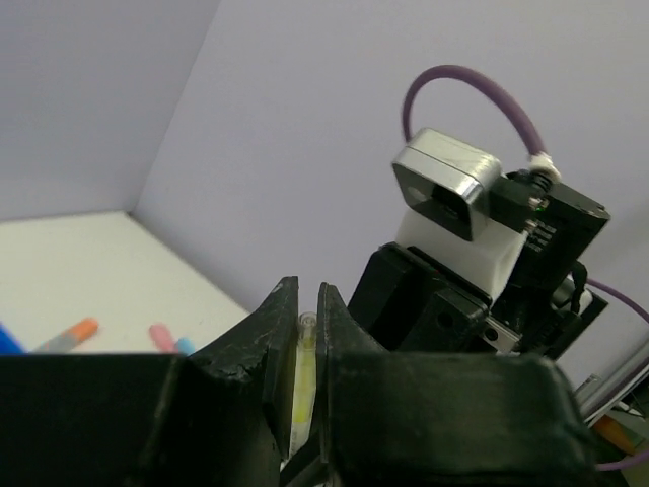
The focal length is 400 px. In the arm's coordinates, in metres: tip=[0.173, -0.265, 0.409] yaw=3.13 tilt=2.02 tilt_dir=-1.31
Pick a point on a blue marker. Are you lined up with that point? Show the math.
Blue marker: at (10, 347)
Where the gripper would land if it went straight down: below the picture
Error right in the picture ≈ -0.198 m
Error up in the picture ≈ 0.223 m
Picture right, in the arm's axes = (cos(yaw), sin(yaw)) = (cos(3.13), sin(3.13)) = (-1.000, 0.012)
Picture up, in the arm's axes = (-sin(yaw), cos(yaw)) = (-0.012, -1.000)
Move = error right · picture right + error up · picture up = -0.198 · (-1.000, 0.012) + 0.223 · (-0.012, -1.000) = (0.195, -0.225) m
Target = tip + move = (0.173, -0.265) + (0.195, -0.225) = (0.368, -0.490) m
Length of the move = √(0.195² + (-0.225)²) = 0.298 m
Lined up (within 0.02 m)? 0.298 ≥ 0.02, so no
